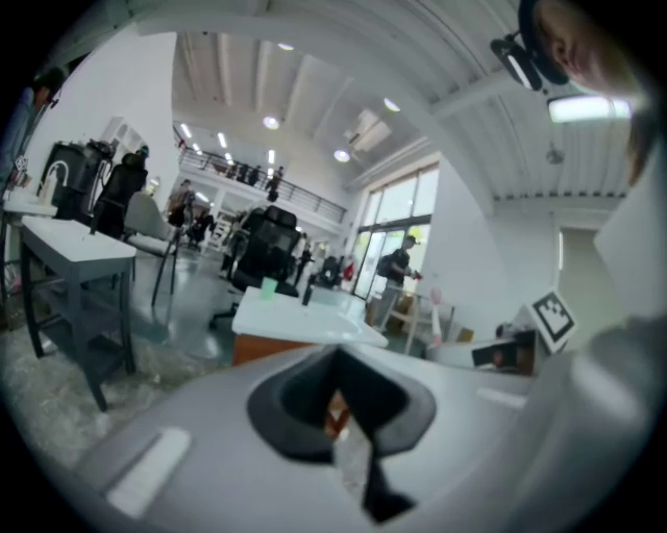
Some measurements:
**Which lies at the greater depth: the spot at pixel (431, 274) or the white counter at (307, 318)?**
spot at pixel (431, 274)

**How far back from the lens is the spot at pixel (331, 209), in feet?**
22.0

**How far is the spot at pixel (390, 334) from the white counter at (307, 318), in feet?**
6.9

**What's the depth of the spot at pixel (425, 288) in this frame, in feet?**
9.2

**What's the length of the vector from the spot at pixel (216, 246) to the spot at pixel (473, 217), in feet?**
23.6

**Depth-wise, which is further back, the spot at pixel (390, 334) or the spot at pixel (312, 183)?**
spot at pixel (312, 183)

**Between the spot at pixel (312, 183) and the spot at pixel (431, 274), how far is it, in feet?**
18.8

